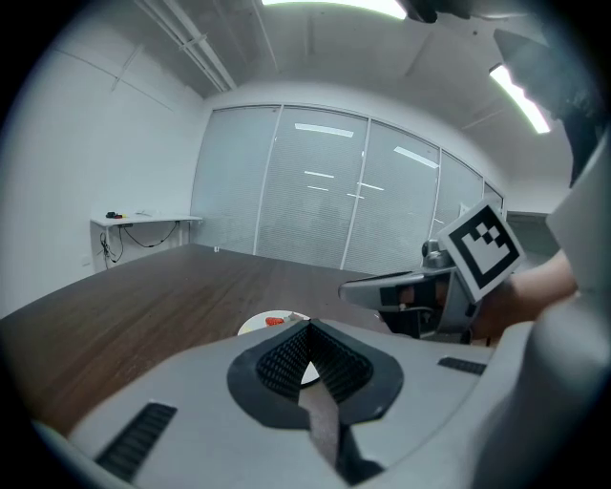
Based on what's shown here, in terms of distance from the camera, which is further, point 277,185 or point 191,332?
point 277,185

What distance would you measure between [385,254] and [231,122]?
256.6 centimetres

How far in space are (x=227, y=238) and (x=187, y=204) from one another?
2.581 feet

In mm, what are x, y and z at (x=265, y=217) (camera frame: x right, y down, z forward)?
(-482, -327, 1604)

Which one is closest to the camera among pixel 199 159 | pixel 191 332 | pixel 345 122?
pixel 191 332

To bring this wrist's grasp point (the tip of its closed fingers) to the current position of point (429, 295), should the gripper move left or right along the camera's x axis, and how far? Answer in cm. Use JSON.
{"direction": "right", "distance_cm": 11.0}

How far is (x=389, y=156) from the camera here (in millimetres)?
1385

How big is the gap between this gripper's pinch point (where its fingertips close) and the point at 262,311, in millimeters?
227

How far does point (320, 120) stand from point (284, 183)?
0.878m

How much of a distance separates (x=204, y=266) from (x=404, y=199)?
1915mm

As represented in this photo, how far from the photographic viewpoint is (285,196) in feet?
5.079

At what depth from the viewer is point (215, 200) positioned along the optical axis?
1.592 meters

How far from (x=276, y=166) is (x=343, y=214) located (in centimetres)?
92.9

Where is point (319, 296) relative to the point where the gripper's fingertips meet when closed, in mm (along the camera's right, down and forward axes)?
(26, 94, 293)

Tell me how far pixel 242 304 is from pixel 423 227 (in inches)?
79.80

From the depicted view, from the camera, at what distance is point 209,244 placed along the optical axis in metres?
1.700

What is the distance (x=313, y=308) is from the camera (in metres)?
0.340

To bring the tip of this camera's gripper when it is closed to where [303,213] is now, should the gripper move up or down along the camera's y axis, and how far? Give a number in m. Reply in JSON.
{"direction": "up", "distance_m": 0.412}

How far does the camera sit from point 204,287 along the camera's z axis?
0.318m

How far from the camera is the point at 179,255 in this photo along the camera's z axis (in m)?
0.445

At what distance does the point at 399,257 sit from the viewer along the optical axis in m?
1.595

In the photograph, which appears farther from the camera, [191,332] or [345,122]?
[345,122]

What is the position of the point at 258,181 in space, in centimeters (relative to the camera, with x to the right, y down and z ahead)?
(-57.1, -73.6, 153.2)

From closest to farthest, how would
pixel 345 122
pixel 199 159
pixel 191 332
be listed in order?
pixel 191 332 < pixel 345 122 < pixel 199 159

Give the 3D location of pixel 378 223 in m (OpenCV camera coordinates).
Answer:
(0.809, -0.249, 1.542)

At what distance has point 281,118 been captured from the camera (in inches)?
54.08

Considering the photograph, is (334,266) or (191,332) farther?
(334,266)
